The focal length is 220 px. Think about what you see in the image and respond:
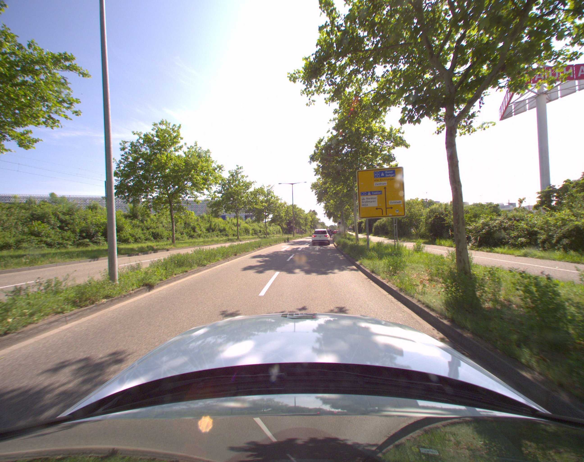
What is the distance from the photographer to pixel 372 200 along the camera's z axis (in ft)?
45.8

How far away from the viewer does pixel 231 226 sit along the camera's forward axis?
60.0 meters

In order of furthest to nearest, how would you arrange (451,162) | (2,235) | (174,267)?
(2,235), (174,267), (451,162)

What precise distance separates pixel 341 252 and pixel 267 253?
4953mm

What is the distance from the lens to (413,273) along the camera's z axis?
659 cm

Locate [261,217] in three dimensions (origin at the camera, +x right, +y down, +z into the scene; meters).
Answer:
(-8.14, -2.89, 51.01)

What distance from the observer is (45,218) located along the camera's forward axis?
2485cm

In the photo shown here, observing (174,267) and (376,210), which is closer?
(174,267)

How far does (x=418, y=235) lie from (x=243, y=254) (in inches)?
796

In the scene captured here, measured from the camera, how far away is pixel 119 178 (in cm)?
2059

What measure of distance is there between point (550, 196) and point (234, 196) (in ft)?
134

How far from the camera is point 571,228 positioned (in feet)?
30.1

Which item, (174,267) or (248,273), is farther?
(248,273)

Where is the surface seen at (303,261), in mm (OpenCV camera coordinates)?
(369, 1567, 10954)

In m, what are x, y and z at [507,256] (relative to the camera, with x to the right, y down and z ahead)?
(9.90, 1.24, 10.21)

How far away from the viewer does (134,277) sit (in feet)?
21.0

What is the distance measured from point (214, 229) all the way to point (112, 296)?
165 feet

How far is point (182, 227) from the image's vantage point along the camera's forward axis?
144 ft

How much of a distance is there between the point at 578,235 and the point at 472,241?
5.15 m

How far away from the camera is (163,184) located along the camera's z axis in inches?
890

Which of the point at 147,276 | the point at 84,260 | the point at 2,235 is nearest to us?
the point at 147,276

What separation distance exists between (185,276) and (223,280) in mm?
1457

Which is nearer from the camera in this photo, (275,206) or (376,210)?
(376,210)
